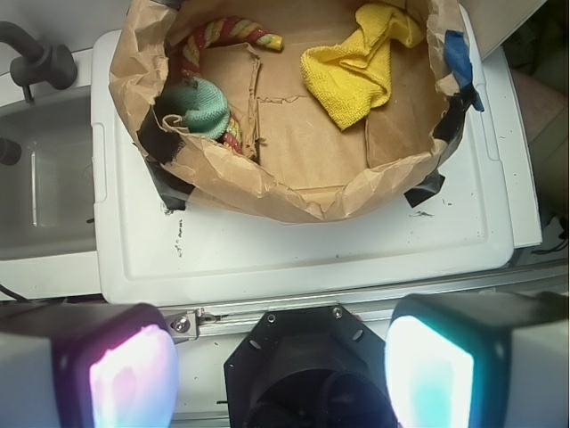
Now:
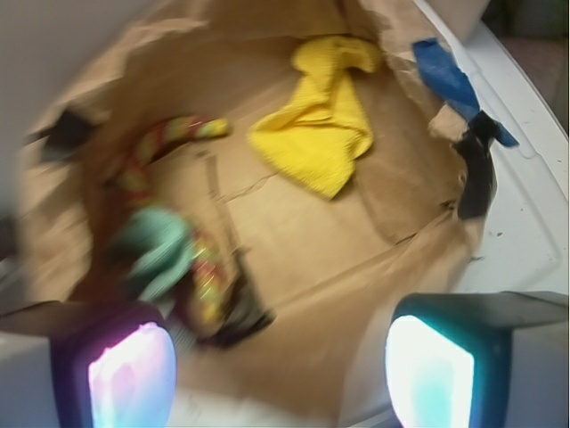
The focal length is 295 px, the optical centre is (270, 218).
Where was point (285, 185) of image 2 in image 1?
[310, 108]
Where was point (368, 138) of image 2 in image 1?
[386, 96]
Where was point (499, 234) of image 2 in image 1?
[449, 204]
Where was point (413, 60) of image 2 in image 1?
[443, 41]
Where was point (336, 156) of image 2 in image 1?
[359, 98]
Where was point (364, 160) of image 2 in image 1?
[377, 112]
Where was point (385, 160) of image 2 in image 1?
[391, 119]
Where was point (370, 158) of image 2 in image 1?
[381, 113]
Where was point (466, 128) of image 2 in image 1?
[457, 91]
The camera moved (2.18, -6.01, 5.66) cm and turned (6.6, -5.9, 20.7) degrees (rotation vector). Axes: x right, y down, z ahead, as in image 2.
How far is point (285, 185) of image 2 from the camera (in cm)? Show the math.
In image 1: (310, 108)
Lens distortion: small
Without the rotation = (310, 108) rotated by (-6.6, 5.9, -20.7) degrees = (304, 131)
Shift in y = 131 − 185 = -54 px
Pixels from centre = 131 − 218 = -87 px
Depth = (focal length × move down − pixels from centre × move ahead) / shift = (295 × (-6.01) − (-87) × 5.66) / (-54) = (-1772.95 − (-492.42)) / (-54) = -1280.53 / (-54) = 23.7 cm
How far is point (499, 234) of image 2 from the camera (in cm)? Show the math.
In image 1: (449, 204)
Lens distortion: too large to triangulate
Depth by eye ≈ 20.1 cm
